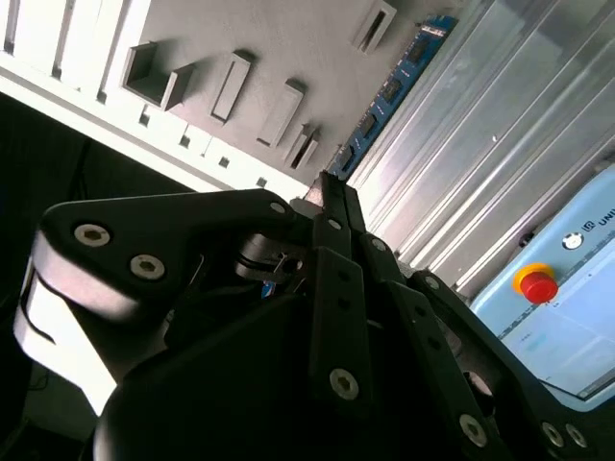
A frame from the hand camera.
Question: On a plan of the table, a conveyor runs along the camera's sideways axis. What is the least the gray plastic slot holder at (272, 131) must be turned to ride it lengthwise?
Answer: About 60°

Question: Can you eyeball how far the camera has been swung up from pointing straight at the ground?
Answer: About 31°

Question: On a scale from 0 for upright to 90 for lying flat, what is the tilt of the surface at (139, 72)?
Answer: About 2°

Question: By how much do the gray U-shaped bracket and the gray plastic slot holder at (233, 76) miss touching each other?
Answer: About 2.0 cm

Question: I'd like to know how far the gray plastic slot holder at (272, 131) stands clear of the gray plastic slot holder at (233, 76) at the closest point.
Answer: About 2.8 cm

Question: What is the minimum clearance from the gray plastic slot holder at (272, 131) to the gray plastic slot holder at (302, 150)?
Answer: About 1.0 cm

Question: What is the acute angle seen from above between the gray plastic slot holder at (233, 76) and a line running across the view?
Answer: About 62°

